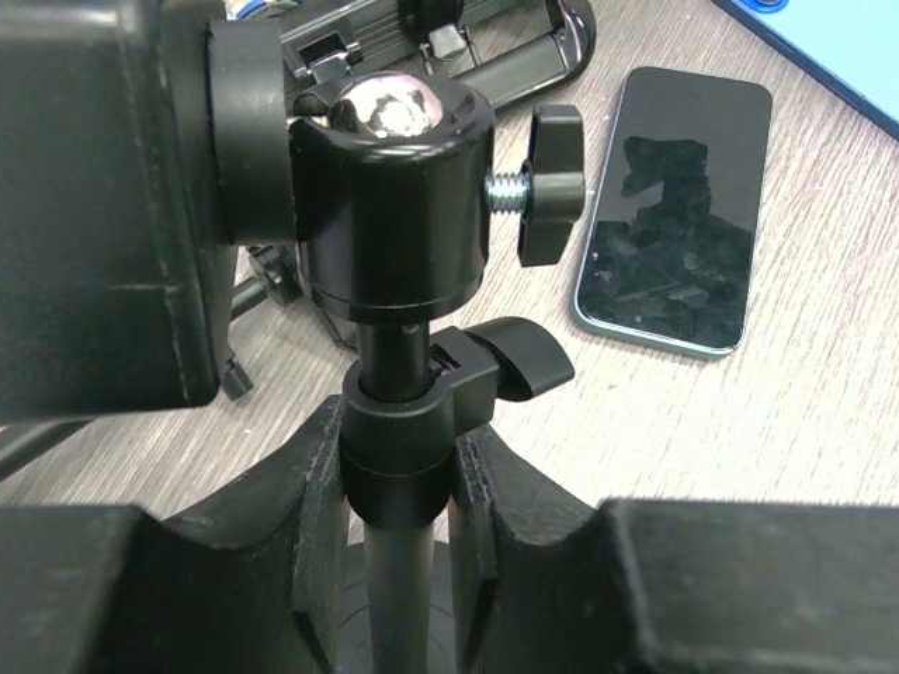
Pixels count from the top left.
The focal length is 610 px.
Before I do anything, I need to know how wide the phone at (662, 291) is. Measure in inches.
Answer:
2.7
